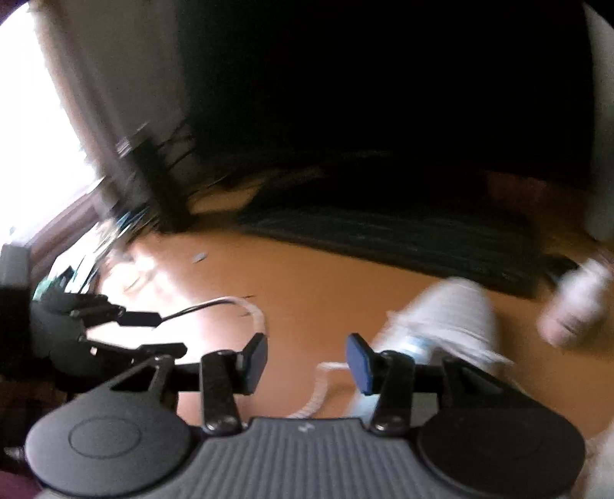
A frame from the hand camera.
Please report the distance between the lens and the spot at pixel (297,339). Measure in mm. A rough figure will do. 310mm
What's the camera depth reading for the spot at pixel (369,289)? Measure in mm. A rough figure will do. 330mm
Determine the additional camera distance of the spot at pixel (62,265) over the spot at pixel (138,60). Measure in mm. A rough figure will do. 143mm
What's the depth to the spot at pixel (103,313)? Measure in mm. A rough figure will do. 243mm
how far the spot at pixel (479,331) from the spot at pixel (170,102)
Measure in mm. A rough figure will do. 682mm
Please report the distance between the lens and the spot at pixel (170,102). Measure in mm. A rough figure will do. 502mm
How far away does the spot at pixel (479,331) sit from the point where this was shot? Measure in mm. A rough figure will do. 206mm
Between the spot at pixel (138,60) and the spot at pixel (103,313), how far is it? Measure in mm. A rough figure will do. 540mm
